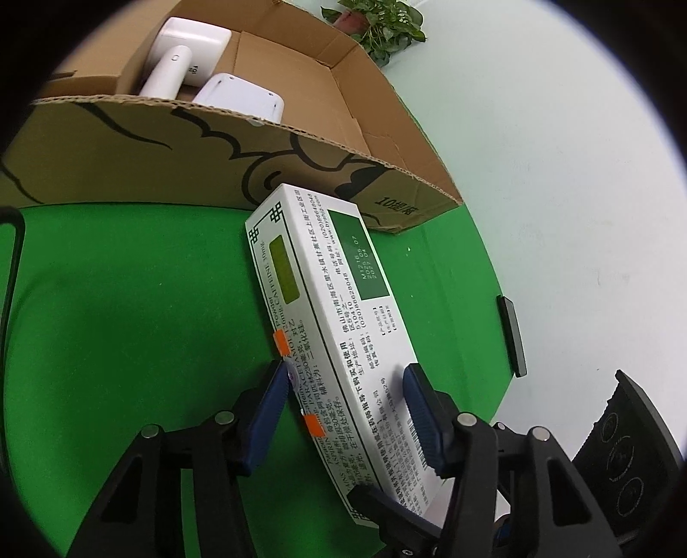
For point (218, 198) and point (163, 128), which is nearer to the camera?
point (163, 128)

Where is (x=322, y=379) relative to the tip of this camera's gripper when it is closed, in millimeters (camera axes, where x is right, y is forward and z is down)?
(-9, -23, 1)

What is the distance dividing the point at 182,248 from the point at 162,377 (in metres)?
0.060

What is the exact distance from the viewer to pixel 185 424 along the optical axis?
0.083 m

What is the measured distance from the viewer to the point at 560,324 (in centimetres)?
42.5

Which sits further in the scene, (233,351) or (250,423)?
(233,351)

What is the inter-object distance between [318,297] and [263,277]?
0.116 ft

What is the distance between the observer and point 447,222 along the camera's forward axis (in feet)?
1.276

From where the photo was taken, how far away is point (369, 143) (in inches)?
10.09

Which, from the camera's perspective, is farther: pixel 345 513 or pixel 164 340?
pixel 345 513

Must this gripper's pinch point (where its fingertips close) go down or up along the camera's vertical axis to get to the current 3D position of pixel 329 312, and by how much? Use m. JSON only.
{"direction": "up", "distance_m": 0.028}

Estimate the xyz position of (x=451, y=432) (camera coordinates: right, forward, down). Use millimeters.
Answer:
(34, 71, 43)

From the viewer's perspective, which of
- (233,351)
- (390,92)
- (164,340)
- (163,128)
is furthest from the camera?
(390,92)

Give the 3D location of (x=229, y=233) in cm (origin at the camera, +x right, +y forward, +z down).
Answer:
(-6.1, 12.7, -3.3)

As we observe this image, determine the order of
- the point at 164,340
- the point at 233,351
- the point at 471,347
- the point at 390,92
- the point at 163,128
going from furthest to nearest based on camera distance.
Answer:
the point at 471,347
the point at 390,92
the point at 233,351
the point at 164,340
the point at 163,128

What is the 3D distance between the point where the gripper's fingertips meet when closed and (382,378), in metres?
0.024

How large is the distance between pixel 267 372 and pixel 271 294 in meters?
0.037

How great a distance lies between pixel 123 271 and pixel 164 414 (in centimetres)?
6.2

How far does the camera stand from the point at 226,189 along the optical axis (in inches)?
4.42

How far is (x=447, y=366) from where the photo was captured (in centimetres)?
23.6

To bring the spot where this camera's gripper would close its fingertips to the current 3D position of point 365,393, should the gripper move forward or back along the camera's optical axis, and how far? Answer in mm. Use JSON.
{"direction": "back", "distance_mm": 28}

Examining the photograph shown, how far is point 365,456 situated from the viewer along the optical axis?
9.9 centimetres

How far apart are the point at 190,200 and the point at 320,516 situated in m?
0.177

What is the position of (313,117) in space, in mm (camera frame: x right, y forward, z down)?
(-31, 212, -174)

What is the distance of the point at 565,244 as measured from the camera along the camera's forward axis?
1.343 feet

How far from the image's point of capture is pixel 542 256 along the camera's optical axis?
452mm

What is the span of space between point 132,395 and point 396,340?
12.4 centimetres
